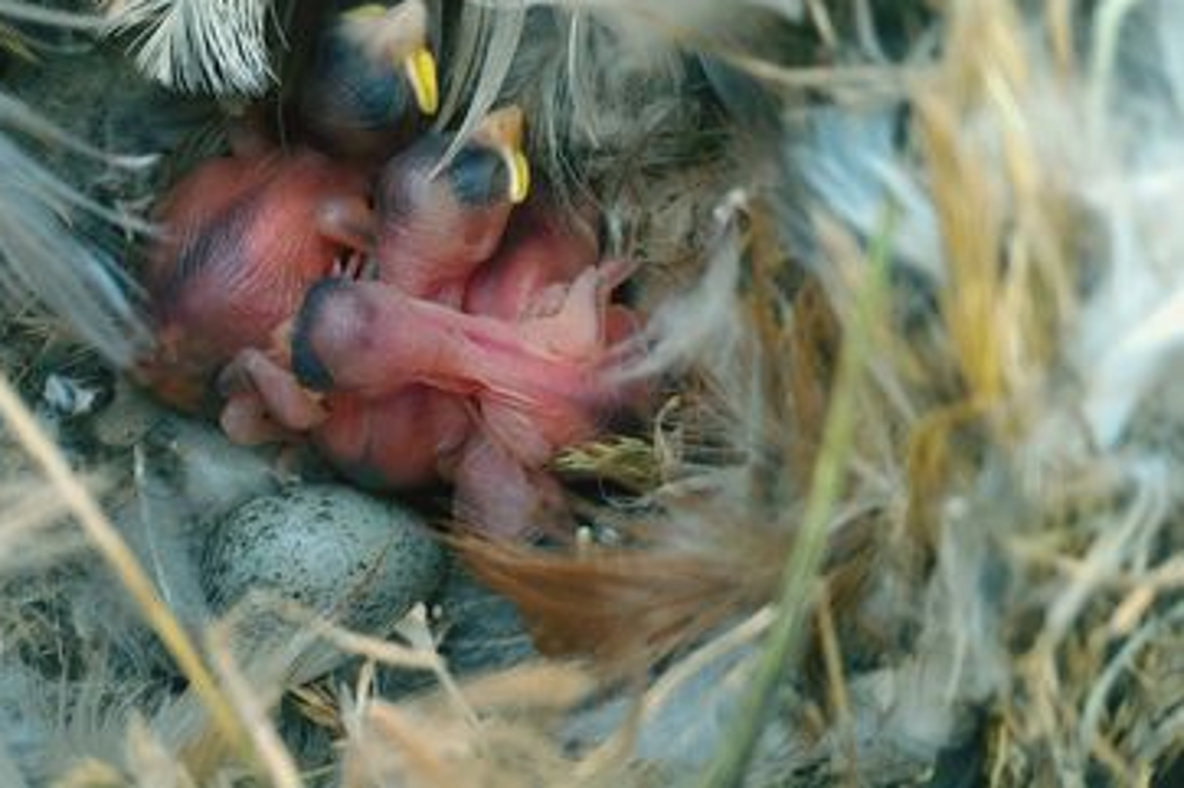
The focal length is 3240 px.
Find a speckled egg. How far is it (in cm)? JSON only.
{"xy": [318, 570], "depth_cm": 26.6}
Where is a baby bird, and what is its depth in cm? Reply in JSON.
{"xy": [243, 259], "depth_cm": 27.9}
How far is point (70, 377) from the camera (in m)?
0.277
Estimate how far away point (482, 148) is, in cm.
27.3
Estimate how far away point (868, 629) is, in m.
0.239
